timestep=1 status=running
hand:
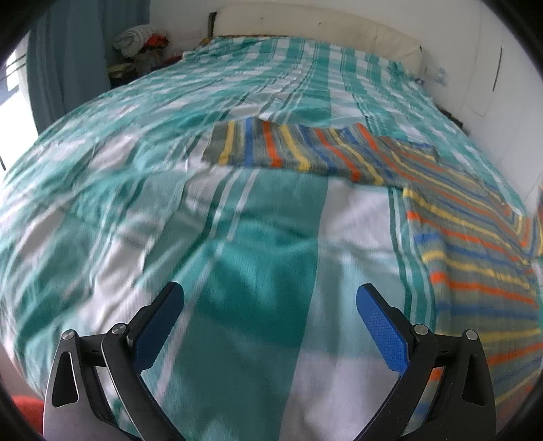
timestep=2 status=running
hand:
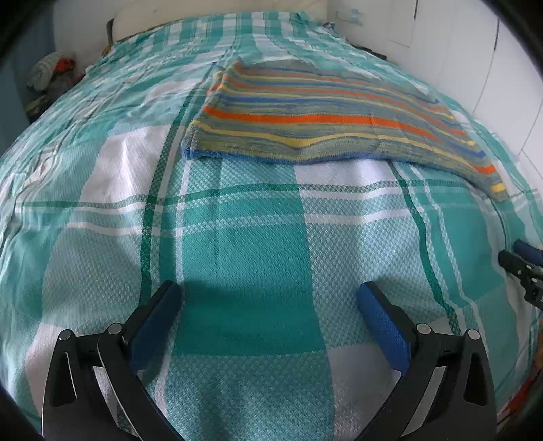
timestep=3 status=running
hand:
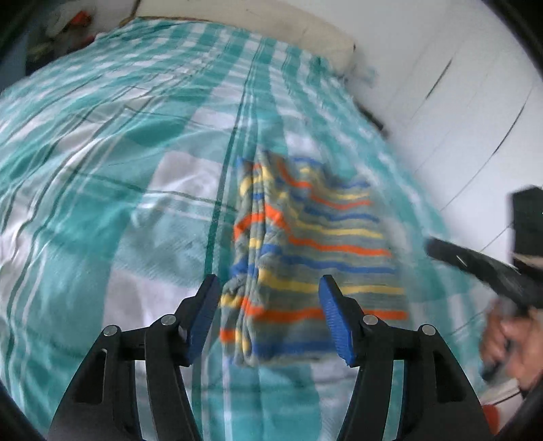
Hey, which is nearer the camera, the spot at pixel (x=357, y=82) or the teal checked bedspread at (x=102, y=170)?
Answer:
The teal checked bedspread at (x=102, y=170).
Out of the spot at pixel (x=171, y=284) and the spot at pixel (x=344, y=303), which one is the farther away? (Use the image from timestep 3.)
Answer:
The spot at pixel (x=171, y=284).
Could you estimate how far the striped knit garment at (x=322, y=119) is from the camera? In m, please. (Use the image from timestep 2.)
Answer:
0.164 meters.
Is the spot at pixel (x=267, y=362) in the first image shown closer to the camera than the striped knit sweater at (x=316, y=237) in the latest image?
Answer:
Yes.
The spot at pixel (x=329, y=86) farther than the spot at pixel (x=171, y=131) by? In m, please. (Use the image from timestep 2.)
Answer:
0.079 meters.
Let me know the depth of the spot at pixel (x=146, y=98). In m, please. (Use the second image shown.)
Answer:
0.204 meters.
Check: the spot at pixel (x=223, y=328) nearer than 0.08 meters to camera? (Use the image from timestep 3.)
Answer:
No.
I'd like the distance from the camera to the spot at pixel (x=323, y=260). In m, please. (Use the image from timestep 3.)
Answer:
0.200 meters.
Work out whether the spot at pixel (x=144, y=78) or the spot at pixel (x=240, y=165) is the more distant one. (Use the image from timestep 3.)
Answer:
The spot at pixel (x=144, y=78).
